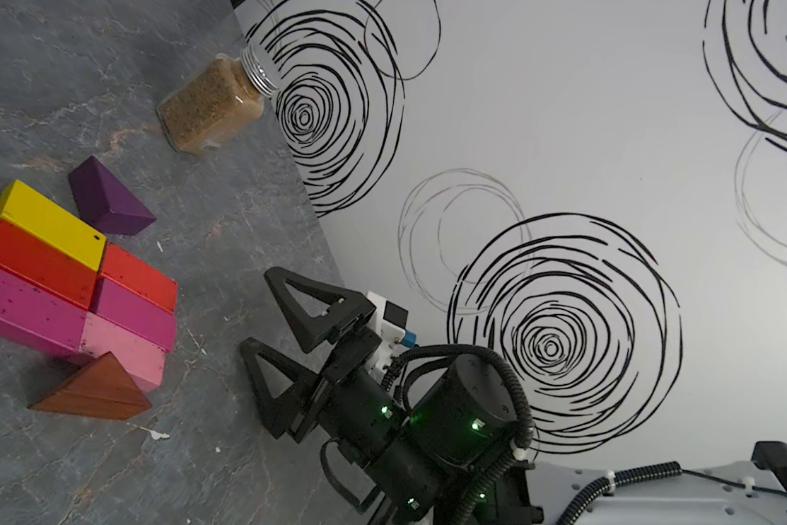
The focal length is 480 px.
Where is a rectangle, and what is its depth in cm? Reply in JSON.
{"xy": [0, 303], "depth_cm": 25.5}
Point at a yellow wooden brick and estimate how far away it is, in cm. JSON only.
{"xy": [23, 206], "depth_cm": 28.7}
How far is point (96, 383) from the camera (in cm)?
27.2
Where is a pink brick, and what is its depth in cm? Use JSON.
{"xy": [136, 353], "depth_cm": 32.3}
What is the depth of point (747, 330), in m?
0.608
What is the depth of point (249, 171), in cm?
57.7
